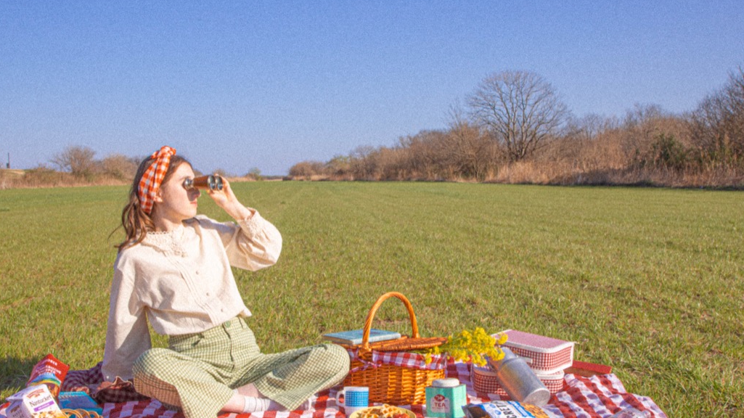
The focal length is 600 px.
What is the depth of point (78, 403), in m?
3.391
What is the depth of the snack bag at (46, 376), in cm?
364.6
